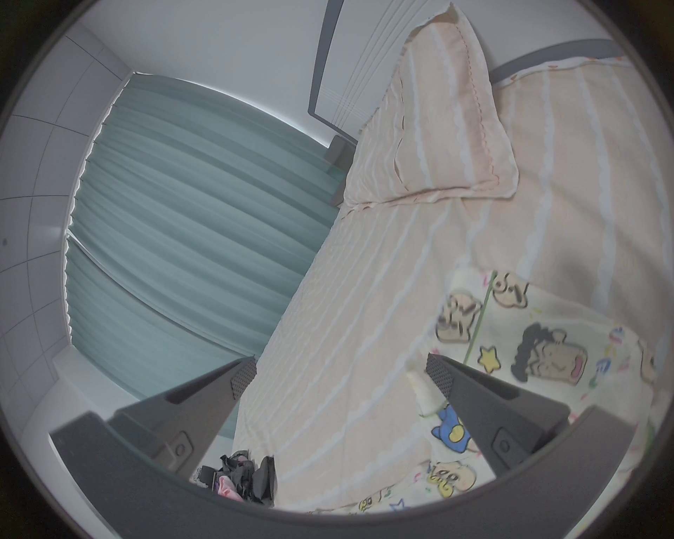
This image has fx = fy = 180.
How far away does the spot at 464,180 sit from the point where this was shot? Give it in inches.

8.5 inches

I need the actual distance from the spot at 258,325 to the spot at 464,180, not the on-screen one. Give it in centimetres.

152.6 centimetres

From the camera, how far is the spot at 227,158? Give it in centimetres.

103.7 centimetres

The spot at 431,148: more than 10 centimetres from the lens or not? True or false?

true

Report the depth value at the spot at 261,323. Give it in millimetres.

1368 millimetres

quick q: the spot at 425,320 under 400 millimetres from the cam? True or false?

true

